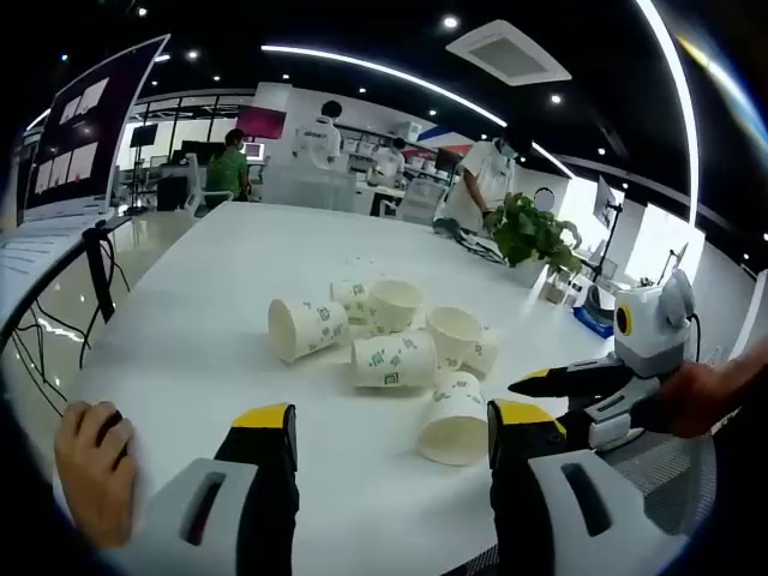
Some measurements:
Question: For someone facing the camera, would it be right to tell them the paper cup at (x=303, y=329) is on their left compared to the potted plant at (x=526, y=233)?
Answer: no

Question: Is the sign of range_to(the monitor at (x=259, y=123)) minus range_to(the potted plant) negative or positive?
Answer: positive

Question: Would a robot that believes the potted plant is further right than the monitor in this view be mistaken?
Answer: no

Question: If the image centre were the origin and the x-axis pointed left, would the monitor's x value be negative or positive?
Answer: positive

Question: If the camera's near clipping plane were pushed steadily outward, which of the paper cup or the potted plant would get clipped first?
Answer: the paper cup

